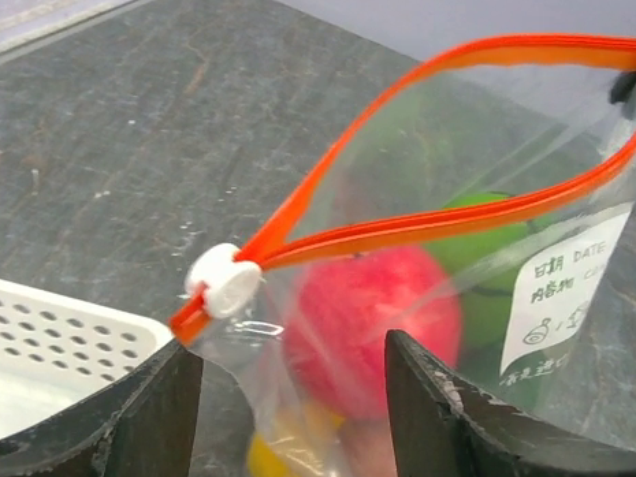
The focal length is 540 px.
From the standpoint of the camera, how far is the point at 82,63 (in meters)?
0.576

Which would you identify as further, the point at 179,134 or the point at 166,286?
the point at 179,134

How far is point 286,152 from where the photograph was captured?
21.19 inches

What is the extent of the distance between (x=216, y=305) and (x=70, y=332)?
0.200 m

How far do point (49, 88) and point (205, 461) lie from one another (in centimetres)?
41.6

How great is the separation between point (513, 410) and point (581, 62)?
0.515 feet

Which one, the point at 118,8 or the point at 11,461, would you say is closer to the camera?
the point at 11,461

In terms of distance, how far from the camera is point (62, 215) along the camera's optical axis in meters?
0.419

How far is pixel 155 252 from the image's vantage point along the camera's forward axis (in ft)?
1.354

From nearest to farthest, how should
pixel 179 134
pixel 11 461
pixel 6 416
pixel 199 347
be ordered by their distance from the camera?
pixel 11 461, pixel 199 347, pixel 6 416, pixel 179 134

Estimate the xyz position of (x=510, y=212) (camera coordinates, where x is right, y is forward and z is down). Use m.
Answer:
(0.054, 0.153, -0.007)

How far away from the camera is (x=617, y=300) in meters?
0.485

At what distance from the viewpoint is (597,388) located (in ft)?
1.342

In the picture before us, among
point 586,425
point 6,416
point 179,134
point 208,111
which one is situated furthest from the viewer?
point 208,111

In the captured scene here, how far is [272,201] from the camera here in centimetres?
48.2

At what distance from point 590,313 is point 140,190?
15.90 inches

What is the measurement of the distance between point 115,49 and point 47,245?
307 millimetres

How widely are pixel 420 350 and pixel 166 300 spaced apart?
293 millimetres

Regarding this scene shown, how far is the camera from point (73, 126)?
50.0cm

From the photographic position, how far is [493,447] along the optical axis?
0.070m

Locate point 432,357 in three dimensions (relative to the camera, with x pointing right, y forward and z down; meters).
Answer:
(0.026, 0.120, 0.027)

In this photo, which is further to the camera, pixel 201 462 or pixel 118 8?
pixel 118 8

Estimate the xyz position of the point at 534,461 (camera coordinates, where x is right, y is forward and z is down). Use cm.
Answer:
(2.5, 6.0, 2.6)
